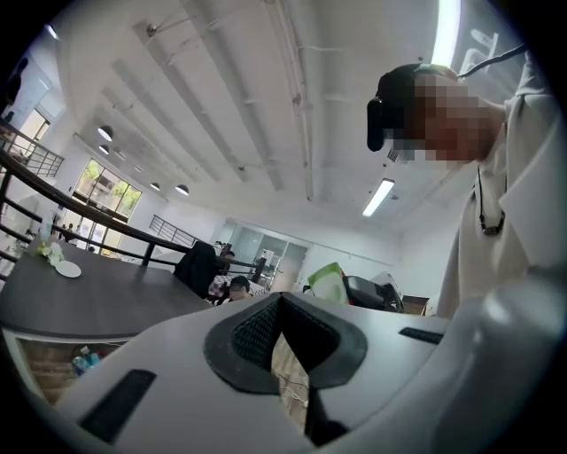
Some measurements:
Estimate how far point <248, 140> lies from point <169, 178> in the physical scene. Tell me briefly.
They're about 5.33 meters apart.
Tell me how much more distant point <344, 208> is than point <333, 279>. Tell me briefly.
About 3.70 meters further away.
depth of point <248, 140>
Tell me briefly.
2.95 meters, roughly.
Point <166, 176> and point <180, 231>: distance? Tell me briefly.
That's roughly 2.93 meters.
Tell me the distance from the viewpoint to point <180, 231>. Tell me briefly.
The depth is 5.13 meters.
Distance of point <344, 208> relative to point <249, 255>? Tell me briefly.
It comes to 4.06 meters.
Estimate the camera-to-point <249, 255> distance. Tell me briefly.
5.49 meters.
